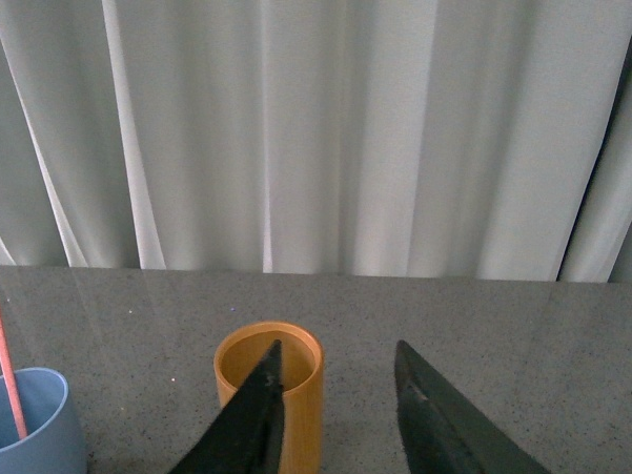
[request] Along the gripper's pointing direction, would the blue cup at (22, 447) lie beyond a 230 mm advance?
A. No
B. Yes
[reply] A
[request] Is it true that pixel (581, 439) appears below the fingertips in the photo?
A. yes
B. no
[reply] A
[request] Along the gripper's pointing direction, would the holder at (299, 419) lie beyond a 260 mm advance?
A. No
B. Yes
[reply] A
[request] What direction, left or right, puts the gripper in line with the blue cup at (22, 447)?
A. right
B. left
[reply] B
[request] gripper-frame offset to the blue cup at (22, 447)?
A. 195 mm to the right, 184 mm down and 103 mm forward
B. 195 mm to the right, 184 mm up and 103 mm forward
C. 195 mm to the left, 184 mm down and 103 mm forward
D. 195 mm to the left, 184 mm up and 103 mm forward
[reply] C
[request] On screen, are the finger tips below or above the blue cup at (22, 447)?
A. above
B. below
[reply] A
